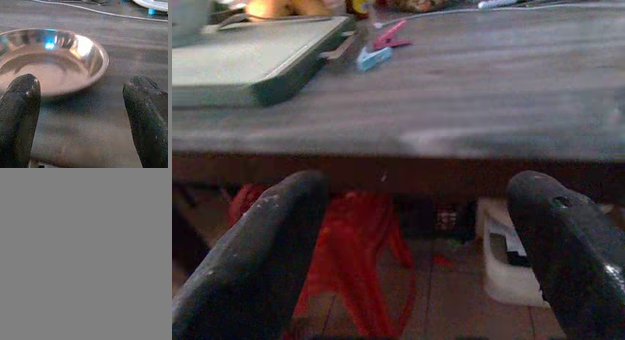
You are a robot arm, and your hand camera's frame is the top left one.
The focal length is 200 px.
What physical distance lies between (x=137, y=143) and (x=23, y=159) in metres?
0.047

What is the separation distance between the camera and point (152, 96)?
0.256 ft

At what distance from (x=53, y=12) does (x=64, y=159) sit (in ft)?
1.137

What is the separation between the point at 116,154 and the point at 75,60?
0.123 m

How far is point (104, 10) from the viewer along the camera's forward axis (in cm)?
44.6

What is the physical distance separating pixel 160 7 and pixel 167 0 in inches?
0.80

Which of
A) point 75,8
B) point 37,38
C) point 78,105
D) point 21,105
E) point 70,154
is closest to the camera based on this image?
point 21,105

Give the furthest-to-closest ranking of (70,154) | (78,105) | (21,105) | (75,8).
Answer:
(75,8), (78,105), (70,154), (21,105)

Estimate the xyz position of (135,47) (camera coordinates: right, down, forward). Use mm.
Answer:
(76, -54, 296)

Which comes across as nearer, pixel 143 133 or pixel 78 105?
pixel 143 133

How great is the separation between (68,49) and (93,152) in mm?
134

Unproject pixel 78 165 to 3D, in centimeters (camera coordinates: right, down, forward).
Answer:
(-0.4, 5.6, 14.0)

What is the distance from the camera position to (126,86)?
10.1 cm

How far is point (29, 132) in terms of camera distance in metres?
0.079

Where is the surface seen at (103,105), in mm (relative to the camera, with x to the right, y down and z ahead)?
(17, 19, 182)

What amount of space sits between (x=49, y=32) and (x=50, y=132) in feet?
0.456

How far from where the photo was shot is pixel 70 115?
169mm

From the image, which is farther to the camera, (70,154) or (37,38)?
(37,38)

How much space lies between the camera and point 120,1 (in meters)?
0.525

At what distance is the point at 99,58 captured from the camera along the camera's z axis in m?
0.208

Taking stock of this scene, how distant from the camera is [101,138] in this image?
0.154 metres

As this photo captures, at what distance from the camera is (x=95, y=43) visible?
0.739 ft

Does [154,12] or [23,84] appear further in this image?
[154,12]
